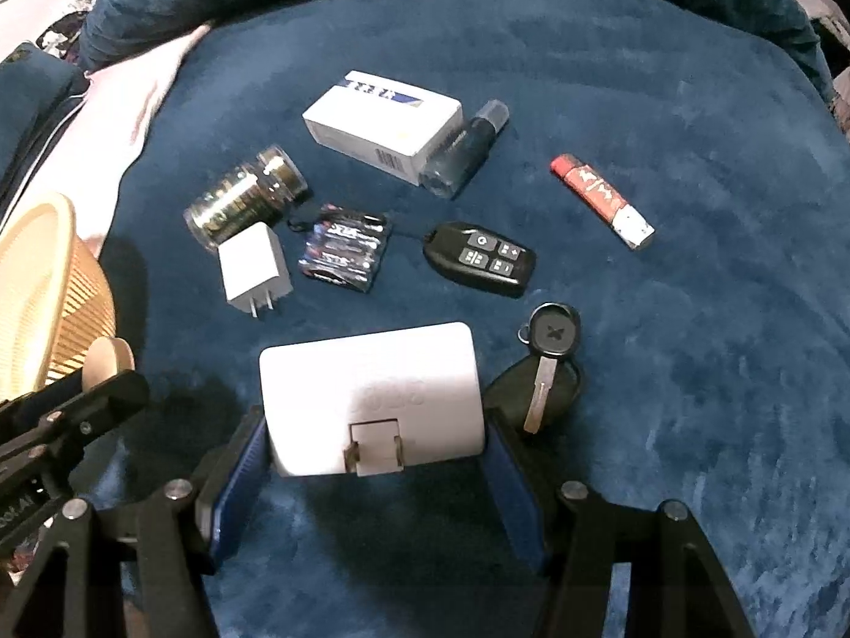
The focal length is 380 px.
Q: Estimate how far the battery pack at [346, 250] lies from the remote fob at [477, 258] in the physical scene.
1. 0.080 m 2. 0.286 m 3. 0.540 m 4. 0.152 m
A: 1.
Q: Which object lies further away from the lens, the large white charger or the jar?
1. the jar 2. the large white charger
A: 1.
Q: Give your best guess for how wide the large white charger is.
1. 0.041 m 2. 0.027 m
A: 1.
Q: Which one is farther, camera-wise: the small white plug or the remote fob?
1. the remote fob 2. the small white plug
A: 2.
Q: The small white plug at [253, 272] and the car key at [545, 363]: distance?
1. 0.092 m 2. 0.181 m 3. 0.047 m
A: 2.
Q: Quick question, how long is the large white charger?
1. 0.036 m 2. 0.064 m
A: 2.
